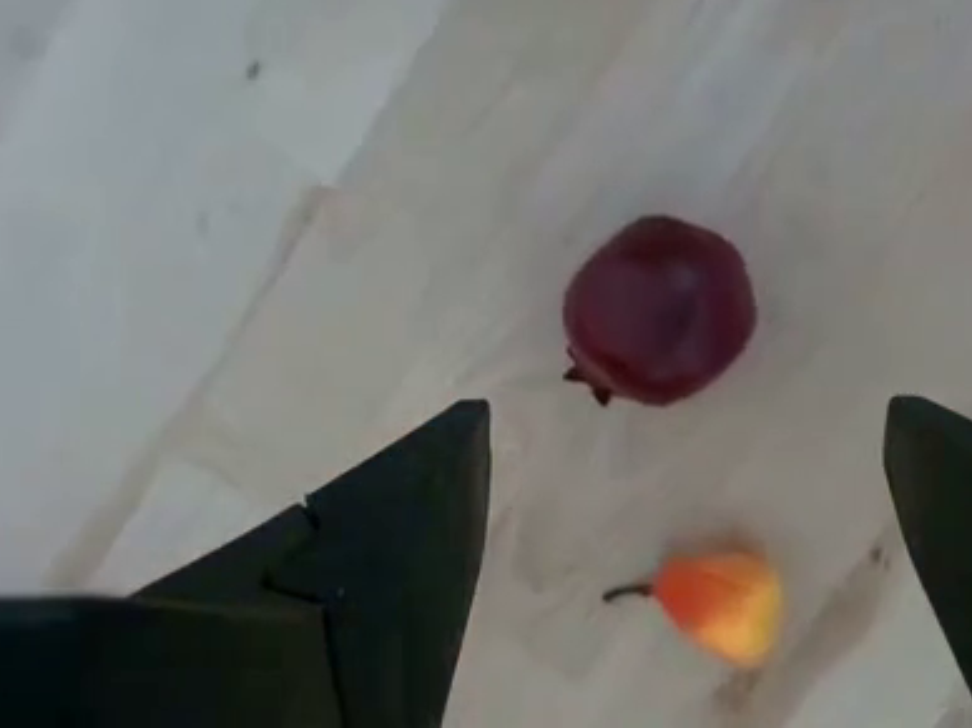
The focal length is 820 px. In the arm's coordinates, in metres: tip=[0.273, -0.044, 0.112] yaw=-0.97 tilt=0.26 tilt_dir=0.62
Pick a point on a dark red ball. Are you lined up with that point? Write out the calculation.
Dark red ball: at (656, 307)
Spot straight below the gripper: (654, 330)
Gap right in the picture ≈ 0.000 m
Gap up in the picture ≈ 0.006 m
Picture right, in the arm's axes = (cos(yaw), sin(yaw)) = (cos(-0.97), sin(-0.97)) = (0.565, -0.825)
Picture up, in the arm's axes = (-sin(yaw), cos(yaw)) = (0.825, 0.565)
Move = gap right × picture right + gap up × picture up = 0.000 × (0.565, -0.825) + 0.006 × (0.825, 0.565) = (0.005, 0.003) m
New position = tip + move = (0.273, -0.044) + (0.005, 0.003) = (0.278, -0.041) m
Distance to move = √(0.005² + 0.003²) = 0.006 m
Lined up (within 0.02 m)? 0.006 < 0.02, so yes
